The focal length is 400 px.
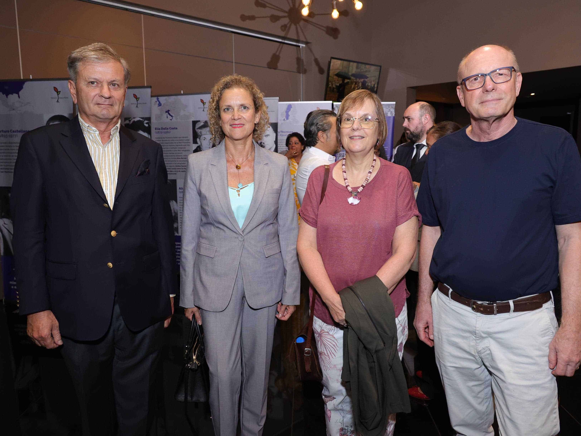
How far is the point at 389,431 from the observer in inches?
74.1

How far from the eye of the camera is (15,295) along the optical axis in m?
4.38

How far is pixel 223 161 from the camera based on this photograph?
6.79 ft

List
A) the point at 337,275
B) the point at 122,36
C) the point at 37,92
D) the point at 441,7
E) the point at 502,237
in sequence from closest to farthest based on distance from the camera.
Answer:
the point at 502,237 → the point at 337,275 → the point at 37,92 → the point at 122,36 → the point at 441,7

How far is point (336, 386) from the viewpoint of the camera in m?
1.90

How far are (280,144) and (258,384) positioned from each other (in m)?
4.91

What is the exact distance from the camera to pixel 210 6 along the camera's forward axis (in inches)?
258

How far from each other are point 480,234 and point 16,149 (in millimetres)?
4659

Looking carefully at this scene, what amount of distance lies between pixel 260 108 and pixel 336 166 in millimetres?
595

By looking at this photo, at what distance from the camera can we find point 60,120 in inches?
172

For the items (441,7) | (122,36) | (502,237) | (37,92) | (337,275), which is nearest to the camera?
(502,237)

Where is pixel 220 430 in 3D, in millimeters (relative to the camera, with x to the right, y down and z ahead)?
(-357, 1084, 2038)

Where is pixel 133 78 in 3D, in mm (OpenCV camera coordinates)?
(-2281, -2023, 5797)

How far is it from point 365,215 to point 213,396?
122cm

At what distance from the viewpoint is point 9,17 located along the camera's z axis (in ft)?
15.3

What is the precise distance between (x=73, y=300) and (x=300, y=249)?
1.05 metres

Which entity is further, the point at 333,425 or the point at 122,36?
the point at 122,36

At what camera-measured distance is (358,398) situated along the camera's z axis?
1666mm

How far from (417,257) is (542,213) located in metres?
1.44

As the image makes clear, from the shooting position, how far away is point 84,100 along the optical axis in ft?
5.87

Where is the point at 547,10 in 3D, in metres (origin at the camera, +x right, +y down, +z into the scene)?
(4.30, -3.47, 6.69)

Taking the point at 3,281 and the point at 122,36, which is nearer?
the point at 3,281
